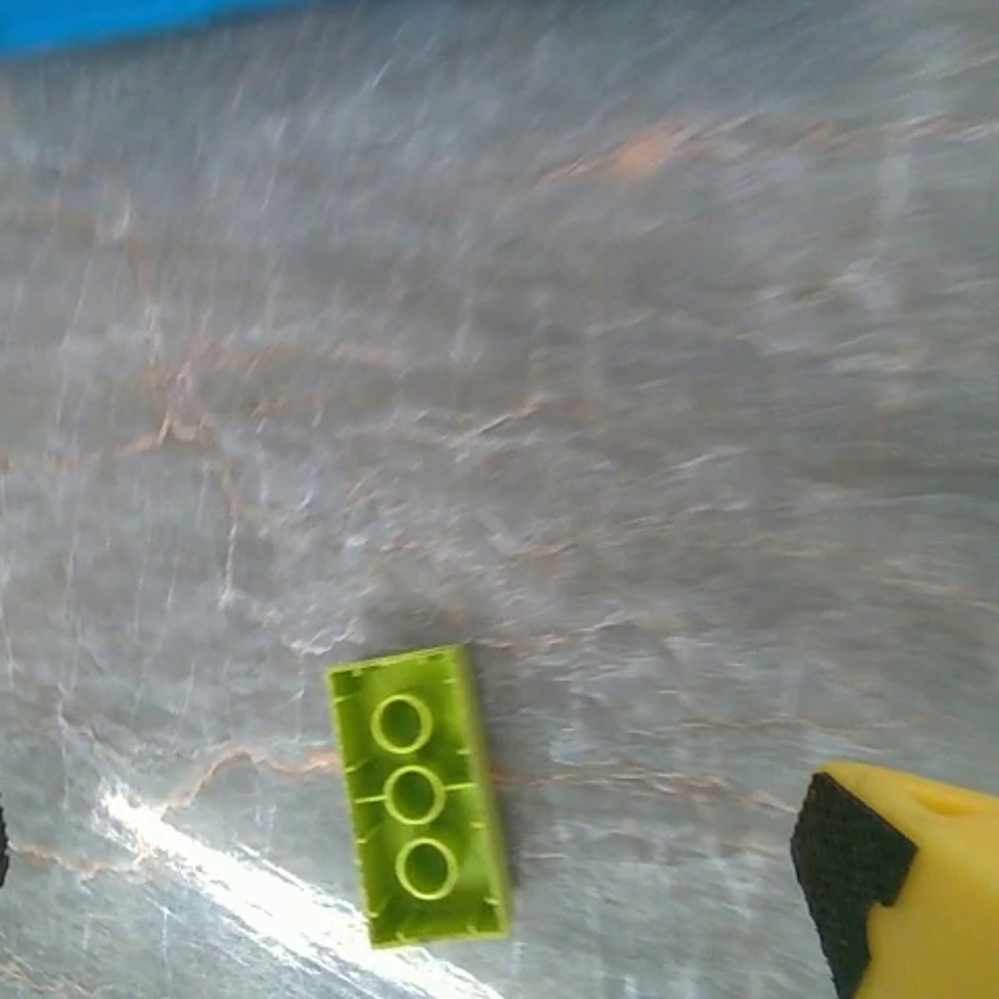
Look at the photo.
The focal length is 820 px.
Q: fingertip offset to the small green block at (425,827) in gripper frame? Tell me briefly.
Go 0.3 inches to the right, 3.1 inches down and 2.6 inches forward.

